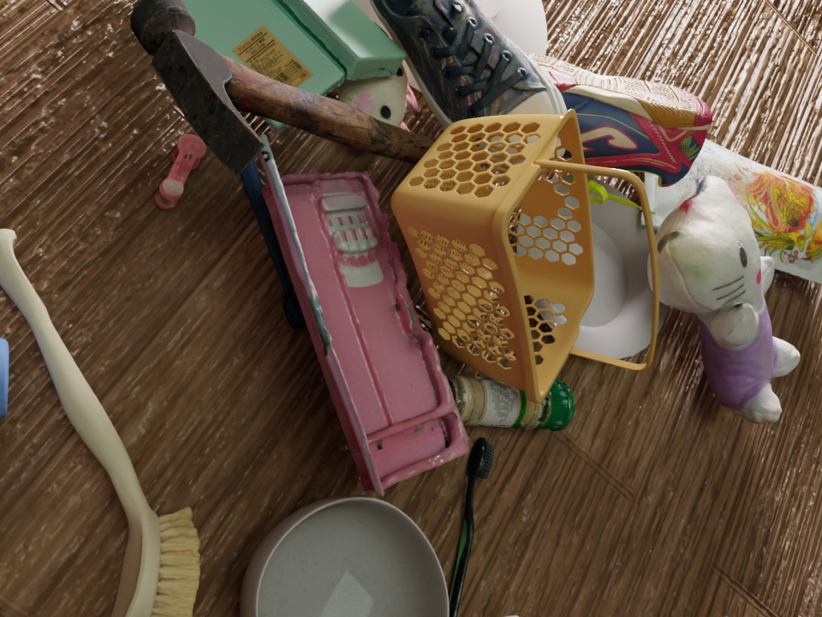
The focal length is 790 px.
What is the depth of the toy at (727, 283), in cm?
70.8
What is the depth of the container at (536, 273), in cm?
55.6
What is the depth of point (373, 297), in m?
0.504
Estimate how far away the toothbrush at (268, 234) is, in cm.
58.6
